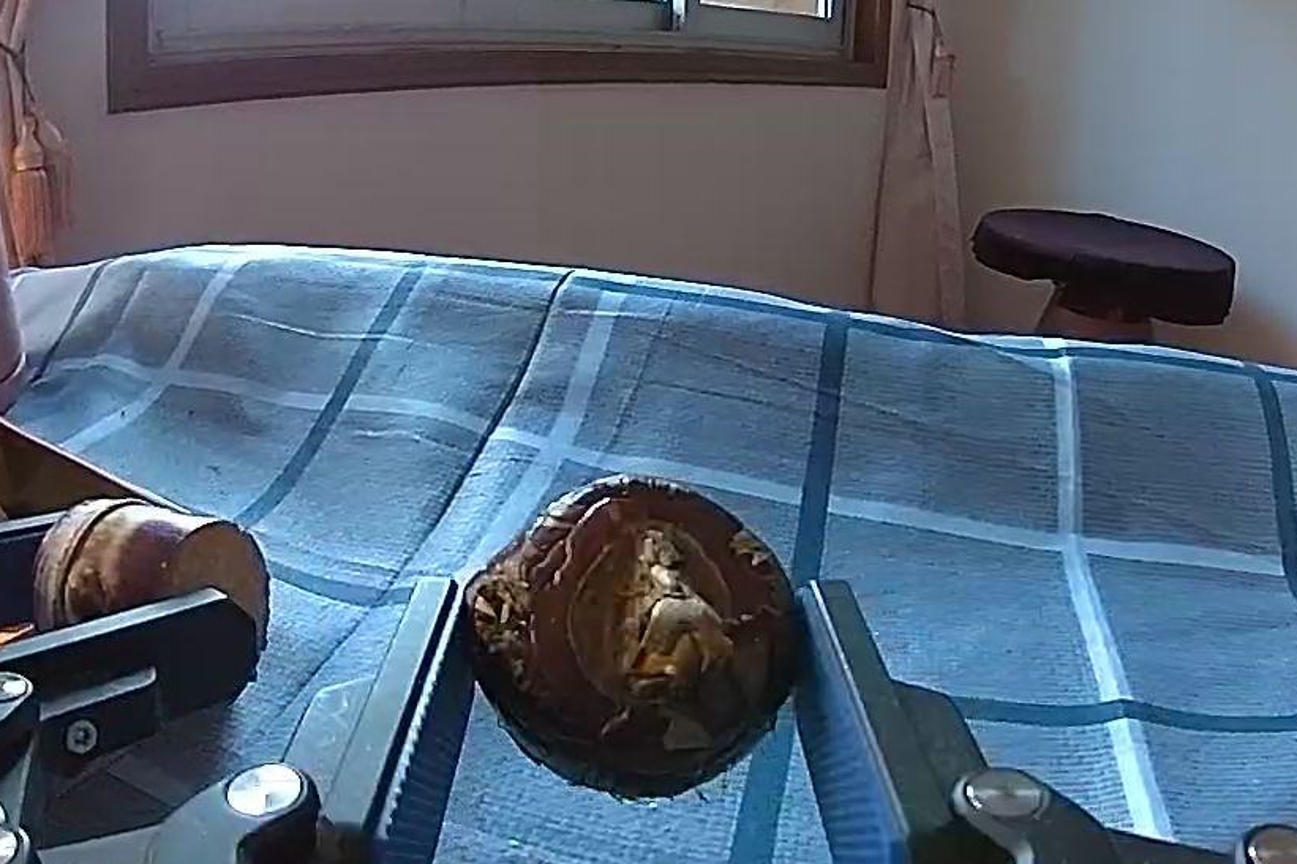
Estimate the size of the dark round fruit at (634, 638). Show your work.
Real span ≈ 3.8 cm
Edge pixels: (531, 523), (742, 758)
Span in the image = √((742 − 531)² + (758 − 523)²) = 316 px
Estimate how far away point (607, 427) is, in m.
0.401
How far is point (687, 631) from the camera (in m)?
0.101
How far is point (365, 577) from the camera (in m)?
0.319
